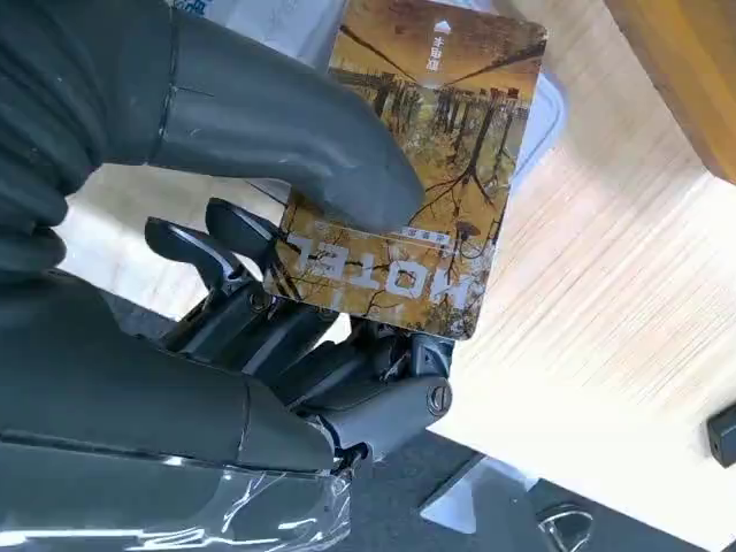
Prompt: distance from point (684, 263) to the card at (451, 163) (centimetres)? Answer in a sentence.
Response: The vector from point (684, 263) to the card at (451, 163) has a length of 21.1 cm.

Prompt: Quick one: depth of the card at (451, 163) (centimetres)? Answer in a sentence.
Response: The depth of the card at (451, 163) is 12.5 cm.

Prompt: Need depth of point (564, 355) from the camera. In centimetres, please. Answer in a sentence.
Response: Point (564, 355) sits 27.6 cm from the camera.

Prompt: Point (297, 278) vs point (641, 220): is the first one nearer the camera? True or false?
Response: True.

